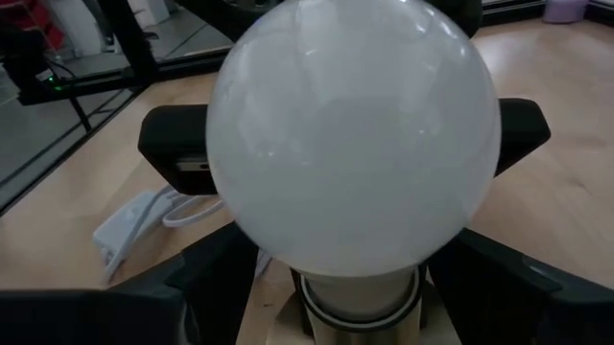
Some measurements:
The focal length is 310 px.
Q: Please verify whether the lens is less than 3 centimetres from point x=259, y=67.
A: no
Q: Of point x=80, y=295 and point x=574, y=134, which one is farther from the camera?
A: Looks like point x=574, y=134.
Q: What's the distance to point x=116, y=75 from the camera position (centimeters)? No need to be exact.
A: Depth: 57 centimetres.
